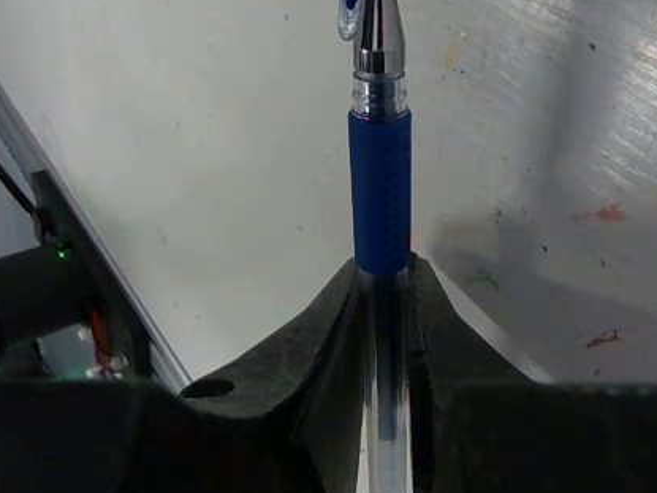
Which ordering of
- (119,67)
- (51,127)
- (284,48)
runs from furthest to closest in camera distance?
(51,127) > (119,67) > (284,48)

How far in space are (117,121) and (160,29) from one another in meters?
0.097

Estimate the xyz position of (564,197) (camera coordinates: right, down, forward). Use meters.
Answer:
(0.046, -0.009, 0.117)

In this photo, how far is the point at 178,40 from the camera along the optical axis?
0.243m

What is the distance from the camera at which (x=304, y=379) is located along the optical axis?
0.258 feet

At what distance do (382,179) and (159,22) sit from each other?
0.604ft

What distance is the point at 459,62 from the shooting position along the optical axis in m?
0.127

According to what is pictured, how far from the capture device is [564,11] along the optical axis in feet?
0.338

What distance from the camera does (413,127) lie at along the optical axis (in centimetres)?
14.6

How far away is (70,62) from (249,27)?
0.225 m

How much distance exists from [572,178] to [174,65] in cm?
18.5

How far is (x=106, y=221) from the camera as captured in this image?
1.386ft

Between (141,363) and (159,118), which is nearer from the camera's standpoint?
(159,118)

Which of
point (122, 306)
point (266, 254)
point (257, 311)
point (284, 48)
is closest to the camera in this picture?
point (284, 48)

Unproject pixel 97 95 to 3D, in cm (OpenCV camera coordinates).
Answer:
(-12.6, -8.3, 35.3)

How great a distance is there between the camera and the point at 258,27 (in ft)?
0.624

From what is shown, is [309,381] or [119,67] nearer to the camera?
[309,381]

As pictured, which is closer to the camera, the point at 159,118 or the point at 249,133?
the point at 249,133

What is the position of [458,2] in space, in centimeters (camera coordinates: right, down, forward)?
(2.7, -5.0, 12.2)

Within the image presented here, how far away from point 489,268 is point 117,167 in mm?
276

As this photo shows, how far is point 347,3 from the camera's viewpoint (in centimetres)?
8.9

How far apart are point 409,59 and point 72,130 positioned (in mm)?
341

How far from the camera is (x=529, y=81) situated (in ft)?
0.375
